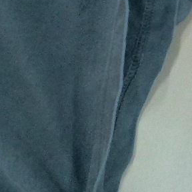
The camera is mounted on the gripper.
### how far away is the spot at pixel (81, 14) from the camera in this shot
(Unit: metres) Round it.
approx. 0.20 metres

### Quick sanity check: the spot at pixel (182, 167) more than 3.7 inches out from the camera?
yes

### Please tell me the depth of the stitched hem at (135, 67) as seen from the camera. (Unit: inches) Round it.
approx. 8 inches

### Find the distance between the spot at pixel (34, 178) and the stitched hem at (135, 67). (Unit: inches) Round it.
approx. 4 inches

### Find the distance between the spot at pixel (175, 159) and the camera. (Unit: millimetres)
approx. 211 millimetres

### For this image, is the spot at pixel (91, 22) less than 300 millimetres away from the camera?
yes

